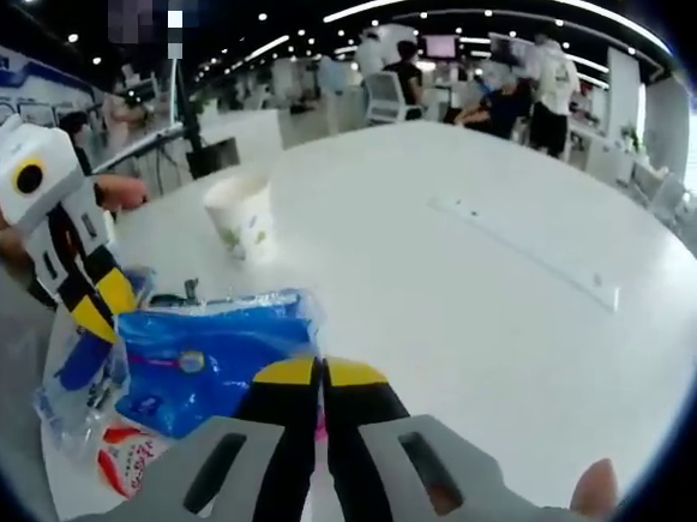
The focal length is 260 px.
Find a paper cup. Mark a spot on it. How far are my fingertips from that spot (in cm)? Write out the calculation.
Where the fingertips would meet: pixel (339, 349), depth ≈ 12.8 cm
Paper cup: pixel (232, 208), depth ≈ 21.4 cm
Ahead = object depth - fingertip depth = 21.4 - 12.8 = 8.6 cm
Right of the fingertips ≈ -8.7 cm
Down from the fingertips ≈ -8.9 cm
Distance = sqrt(ahead^2 + right^2 + down^2) = sqrt(8.6^2 + (-8.7)^2 + (-8.9)^2) = 15.1 cm
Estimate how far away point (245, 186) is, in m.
0.26
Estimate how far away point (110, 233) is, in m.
0.14
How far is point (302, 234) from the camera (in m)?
0.30
